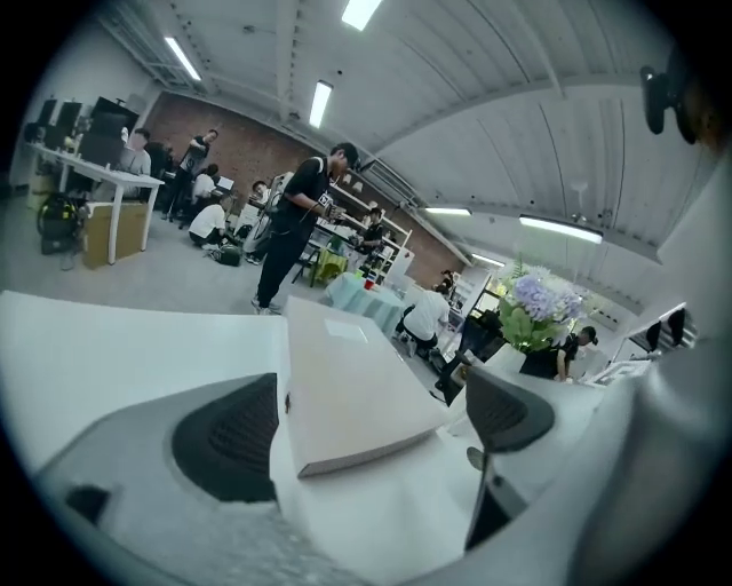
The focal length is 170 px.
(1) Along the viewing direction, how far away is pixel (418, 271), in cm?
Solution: about 536.8 centimetres
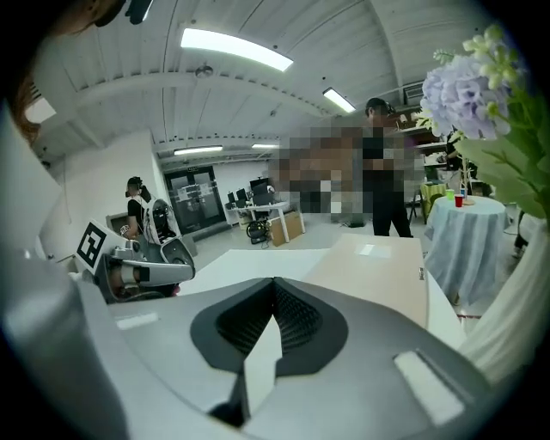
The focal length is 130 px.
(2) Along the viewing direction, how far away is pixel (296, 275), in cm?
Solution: about 39.2 centimetres
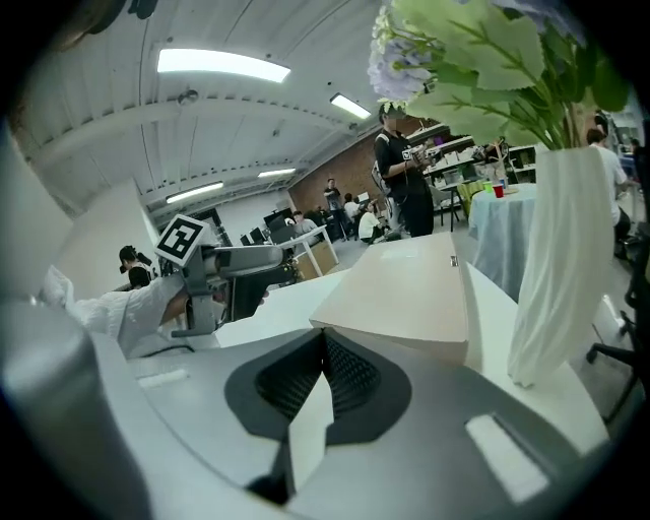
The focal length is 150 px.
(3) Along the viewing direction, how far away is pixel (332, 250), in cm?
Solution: about 281.6 centimetres
